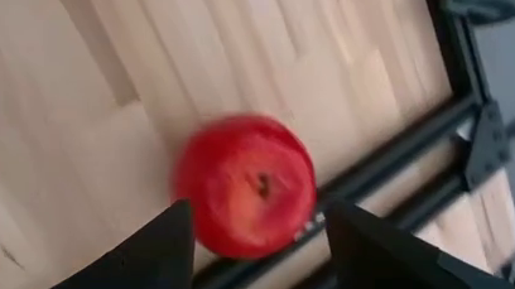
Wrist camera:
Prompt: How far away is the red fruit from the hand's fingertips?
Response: Approx. 9.7 cm

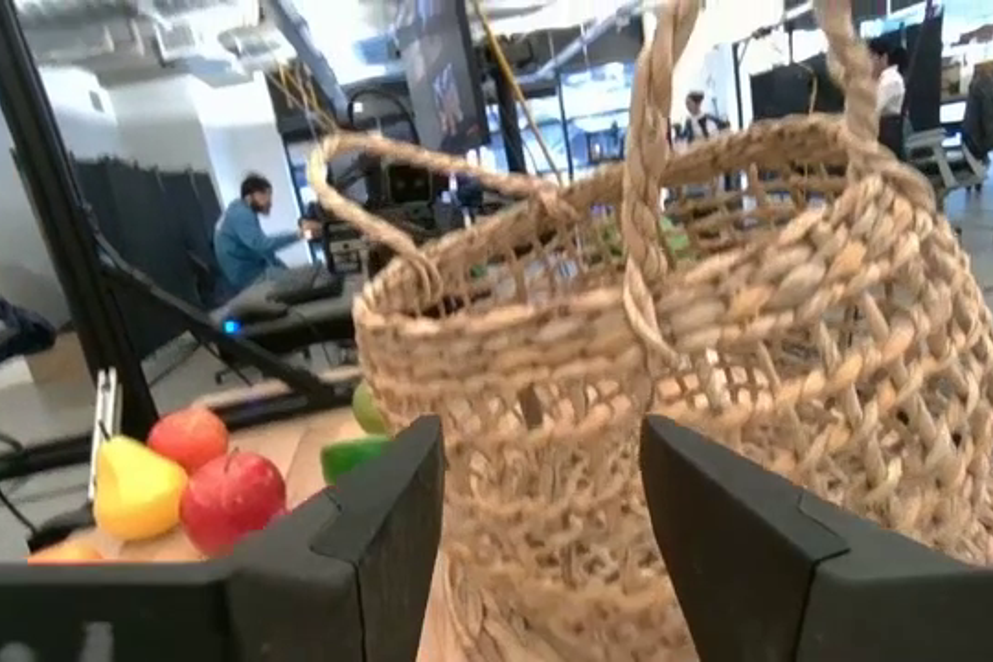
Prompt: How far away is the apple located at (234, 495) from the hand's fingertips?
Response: Approx. 40.7 cm

